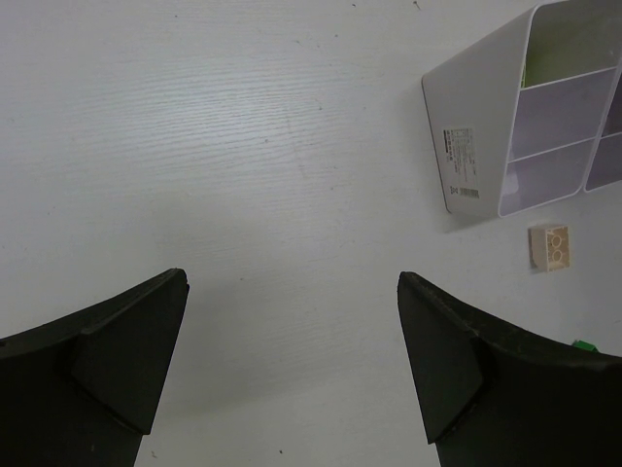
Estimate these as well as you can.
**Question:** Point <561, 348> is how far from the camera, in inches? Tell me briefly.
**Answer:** The z-distance from the camera to point <561, 348> is 2.9 inches.

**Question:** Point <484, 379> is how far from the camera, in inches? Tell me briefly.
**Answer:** The z-distance from the camera to point <484, 379> is 3.0 inches.

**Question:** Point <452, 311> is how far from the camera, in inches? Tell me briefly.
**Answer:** The z-distance from the camera to point <452, 311> is 3.9 inches.

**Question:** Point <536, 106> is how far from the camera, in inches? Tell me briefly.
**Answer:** The z-distance from the camera to point <536, 106> is 12.7 inches.

